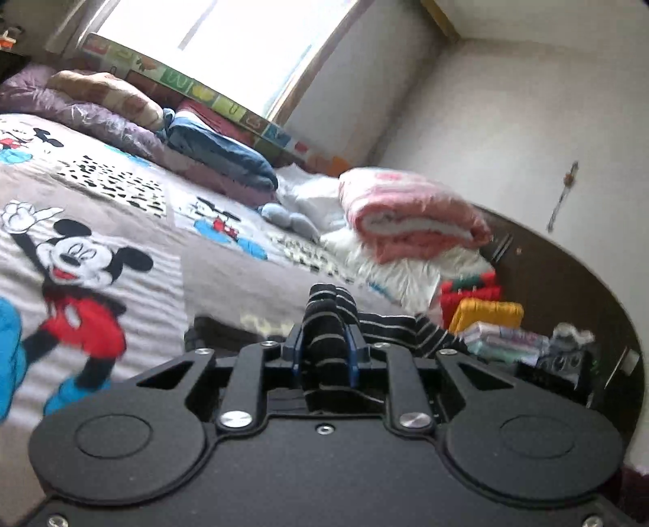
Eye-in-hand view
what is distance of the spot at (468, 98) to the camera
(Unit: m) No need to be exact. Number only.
1.63
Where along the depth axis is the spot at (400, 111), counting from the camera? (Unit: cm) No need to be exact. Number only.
204
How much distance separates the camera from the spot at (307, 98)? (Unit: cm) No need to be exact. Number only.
167
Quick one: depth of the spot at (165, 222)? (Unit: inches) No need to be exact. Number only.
20
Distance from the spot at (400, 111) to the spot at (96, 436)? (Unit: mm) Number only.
2381
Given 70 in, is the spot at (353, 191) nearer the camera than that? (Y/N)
Y
